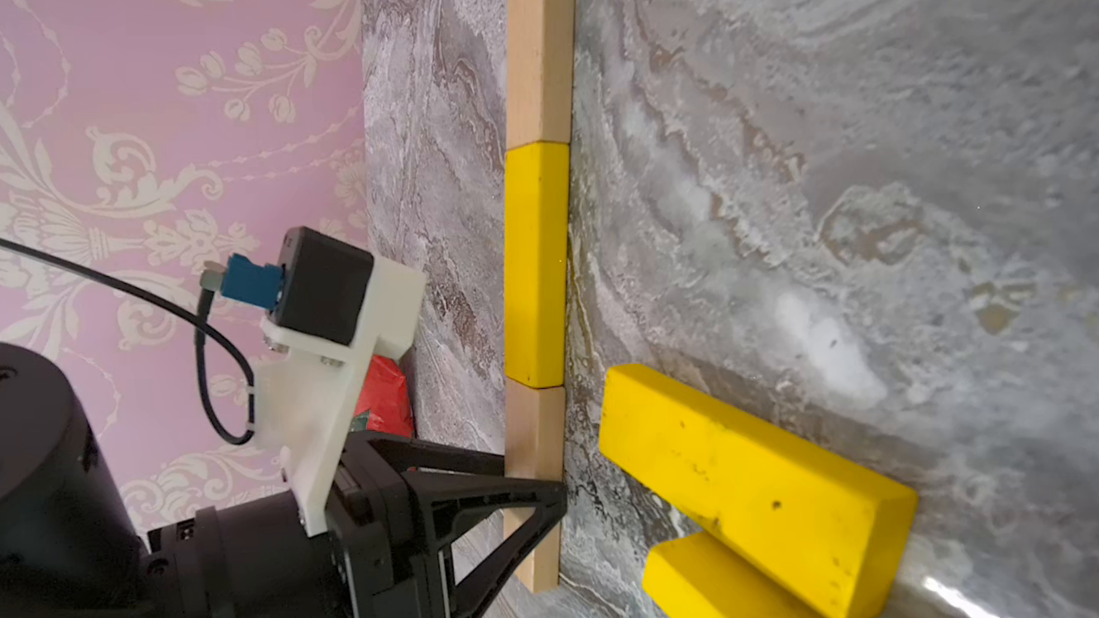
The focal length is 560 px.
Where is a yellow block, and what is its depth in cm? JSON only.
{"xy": [814, 517], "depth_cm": 12.4}
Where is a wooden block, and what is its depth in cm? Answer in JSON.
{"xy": [543, 21], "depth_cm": 20.4}
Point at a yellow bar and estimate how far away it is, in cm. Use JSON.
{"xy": [537, 162], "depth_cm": 21.5}
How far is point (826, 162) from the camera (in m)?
0.129
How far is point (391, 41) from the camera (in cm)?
40.9
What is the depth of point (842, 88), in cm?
12.5
